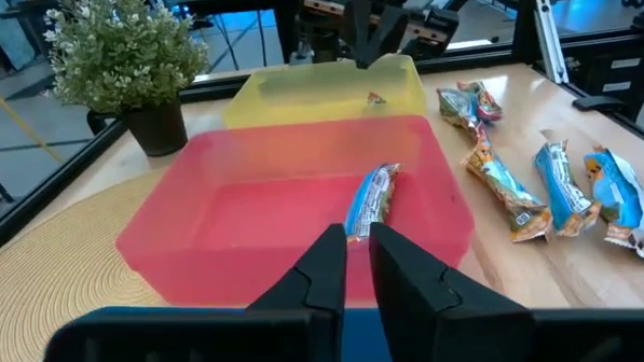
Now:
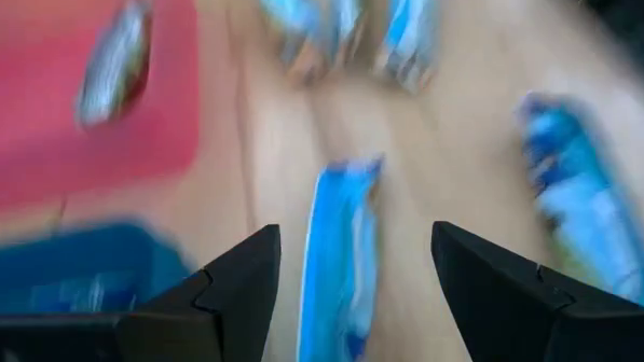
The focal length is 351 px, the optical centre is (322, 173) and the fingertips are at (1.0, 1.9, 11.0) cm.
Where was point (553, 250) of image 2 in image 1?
out of view
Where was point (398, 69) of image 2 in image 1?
[636, 243]
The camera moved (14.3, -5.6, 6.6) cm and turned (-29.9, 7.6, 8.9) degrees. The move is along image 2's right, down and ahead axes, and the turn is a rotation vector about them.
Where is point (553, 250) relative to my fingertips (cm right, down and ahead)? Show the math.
In image 1: out of view, so can't triangulate
Depth by eye ~ 16.0 cm
Right of the camera ~ 10.7 cm
Down from the camera ~ 3.6 cm
From the fingertips = (right, down, depth) - fingertips = (10.7, 3.6, 16.0) - (1.0, 1.9, 11.0) = (9.7, 1.7, 5.0) cm
Is that point where the fingertips would close? no
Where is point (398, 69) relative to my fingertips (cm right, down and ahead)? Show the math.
In image 1: (636, 243)
Lens distortion: small
With the camera's turn undone = (636, 243) rotated by (29.9, -7.6, -8.9) degrees = (570, 12)
Shift in x = 570 - 398 = 172 px
Pixels from centre = 570 - 322 = 248 px
Depth = (focal length * move right - pixels from centre * move ahead) / shift = (351 * 14.3 - 248 * 6.6) / 172 = (5019.3 - 1636.8) / 172 = 3382.5 / 172 = 19.7 cm
Right of the camera = (x - centre x) * depth / focal length = (398 - 322) * 19.7 / 351 = 4.3 cm
Down from the camera = (y - centre y) * depth / focal length = (69 - 173) * 19.7 / 351 = -5.8 cm
From the fingertips = (right, down, depth) - fingertips = (4.3, -5.8, 19.7) - (1.0, 1.9, 11.0) = (3.3, -7.7, 8.7) cm
Is that point where the fingertips would close? no
